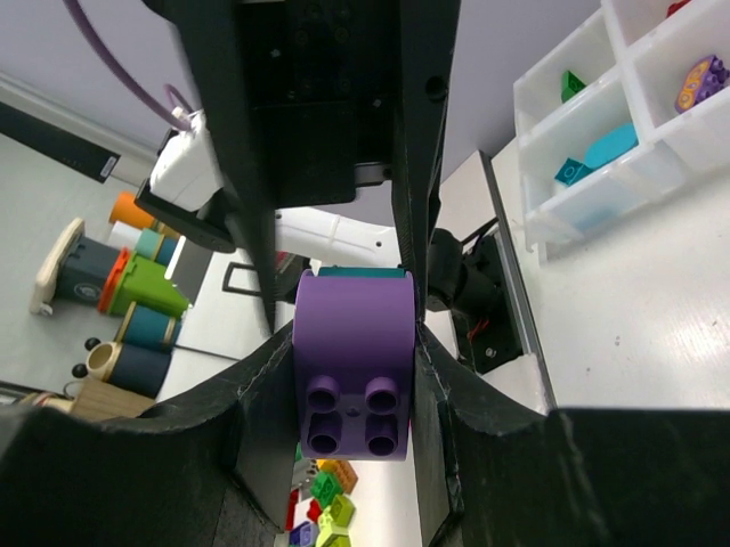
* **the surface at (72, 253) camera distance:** 90.4 inches
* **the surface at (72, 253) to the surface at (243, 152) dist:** 103.4 inches
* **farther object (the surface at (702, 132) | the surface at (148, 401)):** The surface at (148, 401)
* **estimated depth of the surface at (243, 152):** 5.9 inches
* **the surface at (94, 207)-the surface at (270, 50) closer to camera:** The surface at (270, 50)
